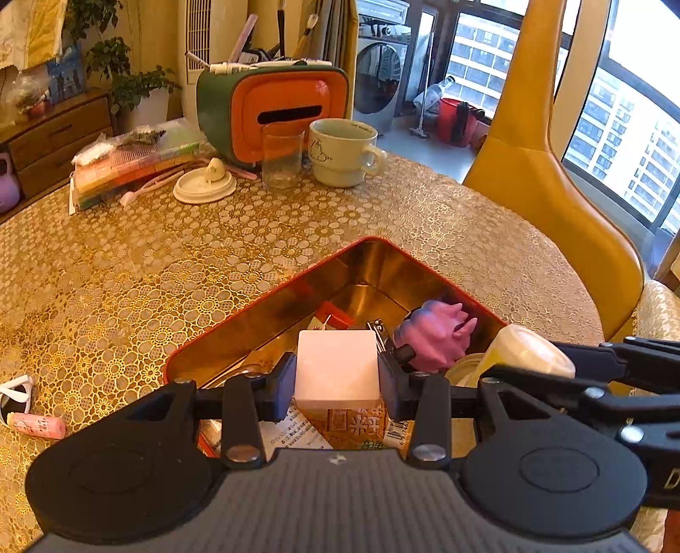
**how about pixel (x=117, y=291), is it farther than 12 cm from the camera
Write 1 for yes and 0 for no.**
1

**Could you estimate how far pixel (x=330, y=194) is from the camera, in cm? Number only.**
40.0

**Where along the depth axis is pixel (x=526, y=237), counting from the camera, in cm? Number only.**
39.6

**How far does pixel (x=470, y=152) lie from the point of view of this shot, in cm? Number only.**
218.5

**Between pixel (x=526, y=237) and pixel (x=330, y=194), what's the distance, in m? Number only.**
0.286

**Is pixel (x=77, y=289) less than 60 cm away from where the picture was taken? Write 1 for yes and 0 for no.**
1

